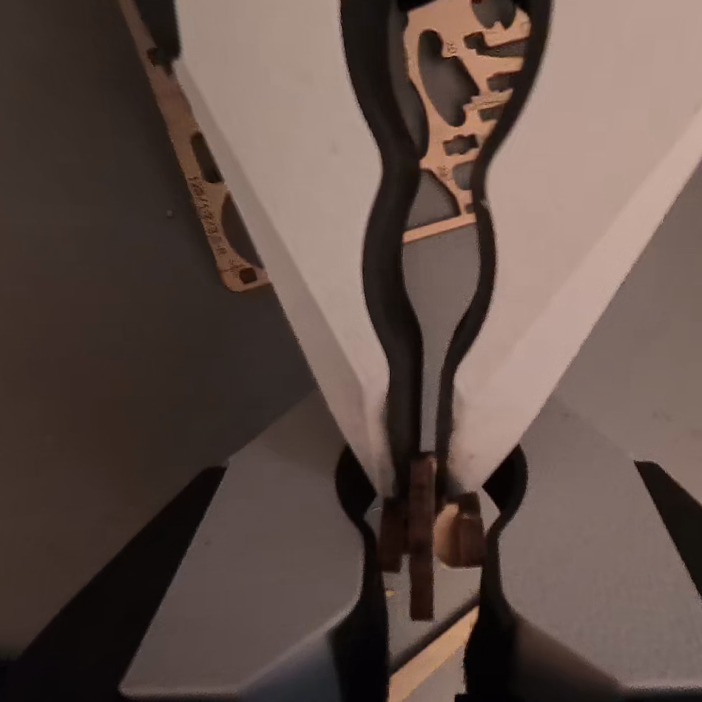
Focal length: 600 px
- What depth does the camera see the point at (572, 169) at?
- I'd say 62 millimeters.
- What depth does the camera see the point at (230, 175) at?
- I'd say 76 millimeters.
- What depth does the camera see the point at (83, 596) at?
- I'd say 78 millimeters.
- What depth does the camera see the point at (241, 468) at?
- I'd say 97 millimeters.
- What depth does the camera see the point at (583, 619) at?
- I'd say 65 millimeters.
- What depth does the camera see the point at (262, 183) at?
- I'd say 73 millimeters.
